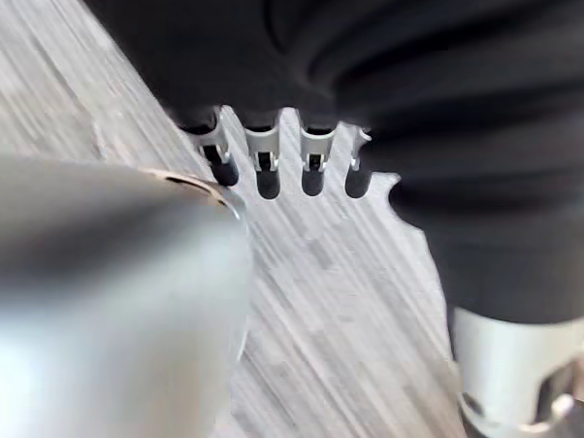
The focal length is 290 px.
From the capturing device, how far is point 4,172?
96mm

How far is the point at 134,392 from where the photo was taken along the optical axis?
83mm

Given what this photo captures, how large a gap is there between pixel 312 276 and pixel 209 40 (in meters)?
0.571

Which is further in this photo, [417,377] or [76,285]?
[417,377]

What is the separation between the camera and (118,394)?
7.9 centimetres

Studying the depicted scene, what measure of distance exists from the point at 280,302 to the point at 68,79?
1.795 ft

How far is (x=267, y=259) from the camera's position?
595mm

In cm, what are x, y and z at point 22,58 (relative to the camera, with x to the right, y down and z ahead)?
(-44.2, -26.2, 50.0)

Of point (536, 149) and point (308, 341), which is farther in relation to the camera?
point (308, 341)

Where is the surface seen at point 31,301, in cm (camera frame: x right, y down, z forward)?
(-6.4, 2.0, 7.3)

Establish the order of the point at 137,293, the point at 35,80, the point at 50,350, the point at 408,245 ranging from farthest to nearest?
the point at 408,245, the point at 35,80, the point at 137,293, the point at 50,350

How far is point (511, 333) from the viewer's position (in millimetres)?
67

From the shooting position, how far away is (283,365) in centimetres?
61.3

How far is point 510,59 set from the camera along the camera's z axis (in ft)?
0.139

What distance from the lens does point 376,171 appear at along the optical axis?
7.3cm

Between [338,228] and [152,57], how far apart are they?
0.559 metres

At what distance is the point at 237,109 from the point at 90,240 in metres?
0.060

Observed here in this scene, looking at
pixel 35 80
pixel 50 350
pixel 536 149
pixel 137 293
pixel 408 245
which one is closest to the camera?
pixel 536 149

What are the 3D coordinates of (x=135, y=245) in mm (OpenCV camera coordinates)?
(-52, 9, 99)

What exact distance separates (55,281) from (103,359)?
0.079ft

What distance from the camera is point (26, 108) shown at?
0.505 m

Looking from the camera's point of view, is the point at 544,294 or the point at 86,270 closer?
the point at 544,294

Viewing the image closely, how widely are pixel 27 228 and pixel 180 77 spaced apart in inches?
2.33
